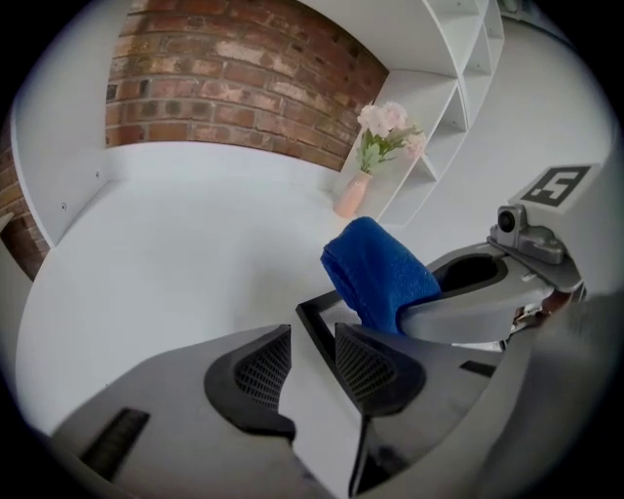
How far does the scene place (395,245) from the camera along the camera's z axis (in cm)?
8.1

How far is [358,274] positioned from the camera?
82 millimetres

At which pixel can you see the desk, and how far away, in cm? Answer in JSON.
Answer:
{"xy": [176, 243], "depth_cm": 14.5}

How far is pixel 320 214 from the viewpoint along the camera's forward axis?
344 mm

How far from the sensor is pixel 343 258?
86mm

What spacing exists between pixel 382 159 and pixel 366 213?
175 millimetres

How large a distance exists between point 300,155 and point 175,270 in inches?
20.15

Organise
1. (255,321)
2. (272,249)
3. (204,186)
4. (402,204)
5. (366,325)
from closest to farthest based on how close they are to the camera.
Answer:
1. (366,325)
2. (255,321)
3. (272,249)
4. (204,186)
5. (402,204)

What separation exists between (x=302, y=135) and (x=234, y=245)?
452mm

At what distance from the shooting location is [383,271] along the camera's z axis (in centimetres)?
7.8

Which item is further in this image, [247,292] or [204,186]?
[204,186]

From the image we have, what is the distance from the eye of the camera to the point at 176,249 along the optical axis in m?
0.14

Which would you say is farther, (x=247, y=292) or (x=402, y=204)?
(x=402, y=204)

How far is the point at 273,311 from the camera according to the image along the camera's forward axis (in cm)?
13.6

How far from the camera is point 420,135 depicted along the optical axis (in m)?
0.20

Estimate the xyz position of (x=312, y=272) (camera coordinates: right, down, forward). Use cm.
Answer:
(0.1, 3.1, 19.6)

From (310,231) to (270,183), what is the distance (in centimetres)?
22.1

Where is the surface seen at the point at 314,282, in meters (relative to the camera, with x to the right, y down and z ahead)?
(0.004, 0.042, 0.184)
